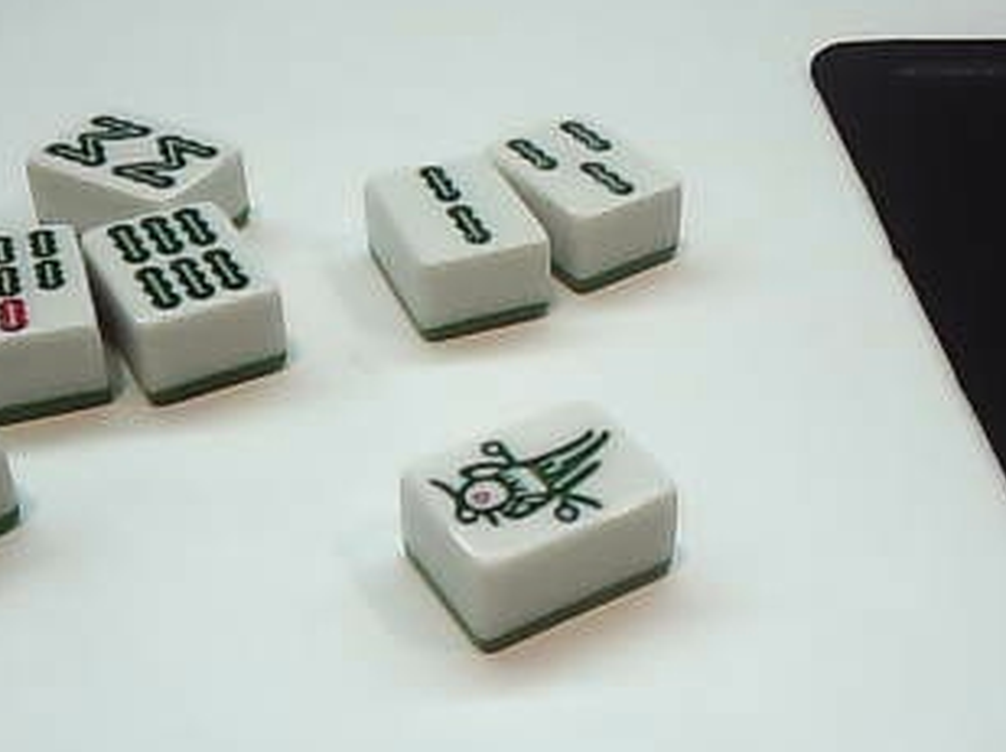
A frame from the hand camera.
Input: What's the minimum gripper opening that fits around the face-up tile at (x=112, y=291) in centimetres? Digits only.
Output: 3.5
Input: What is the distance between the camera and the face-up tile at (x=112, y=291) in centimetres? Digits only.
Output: 32.0
